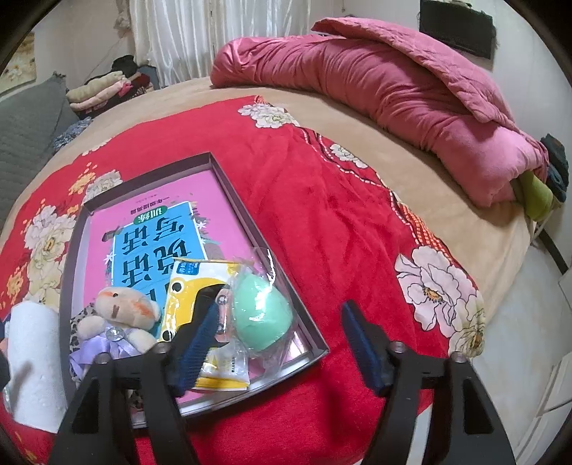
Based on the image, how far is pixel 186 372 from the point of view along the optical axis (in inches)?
2.65

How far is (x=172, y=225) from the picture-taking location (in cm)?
23.8

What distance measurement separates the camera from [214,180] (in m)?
0.290

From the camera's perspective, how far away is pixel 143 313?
0.137 meters

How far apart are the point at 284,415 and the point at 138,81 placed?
232.4cm

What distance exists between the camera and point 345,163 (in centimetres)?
31.4

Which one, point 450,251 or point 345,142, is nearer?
point 450,251

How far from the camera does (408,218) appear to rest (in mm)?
242

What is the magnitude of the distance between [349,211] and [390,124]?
33.7 centimetres

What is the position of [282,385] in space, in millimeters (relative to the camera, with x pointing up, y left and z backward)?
(-100, 0, -134)

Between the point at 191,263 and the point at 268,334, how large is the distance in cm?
9.7

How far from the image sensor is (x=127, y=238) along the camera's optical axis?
0.225 metres

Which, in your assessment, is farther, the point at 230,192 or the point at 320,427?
the point at 230,192

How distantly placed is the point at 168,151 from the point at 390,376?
1.574ft

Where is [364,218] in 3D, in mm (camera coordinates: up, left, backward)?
(30, -95, -241)

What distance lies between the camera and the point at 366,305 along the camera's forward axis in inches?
6.80

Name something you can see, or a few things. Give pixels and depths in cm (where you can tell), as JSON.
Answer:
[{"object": "shallow box", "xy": [73, 250]}, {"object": "red floral blanket", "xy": [322, 222], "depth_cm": 23.5}, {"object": "bed", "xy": [411, 179], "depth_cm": 30.6}, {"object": "rolled pink quilt", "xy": [375, 79], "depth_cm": 38.3}]

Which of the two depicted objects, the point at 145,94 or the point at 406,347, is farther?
the point at 145,94
